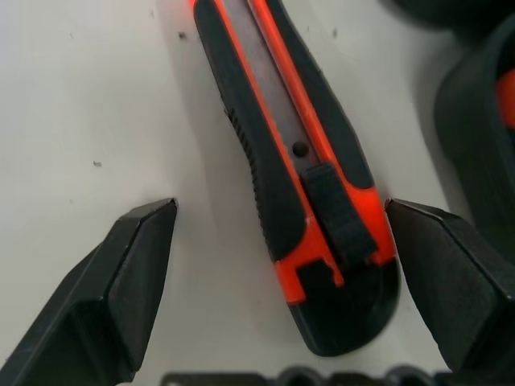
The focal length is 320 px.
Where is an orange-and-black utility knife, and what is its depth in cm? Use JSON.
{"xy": [326, 229], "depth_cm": 8.9}
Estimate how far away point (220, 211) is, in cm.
10.1
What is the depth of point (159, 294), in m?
0.085
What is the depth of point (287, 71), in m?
0.099
